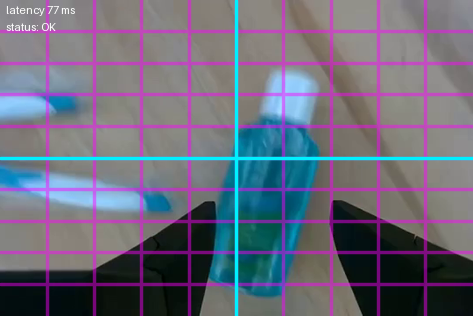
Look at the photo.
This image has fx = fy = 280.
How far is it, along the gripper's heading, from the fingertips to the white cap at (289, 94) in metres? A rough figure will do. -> 0.03 meters
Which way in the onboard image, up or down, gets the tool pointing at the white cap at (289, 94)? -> up
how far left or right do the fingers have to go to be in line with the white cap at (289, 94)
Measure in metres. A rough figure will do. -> right: 0.01 meters
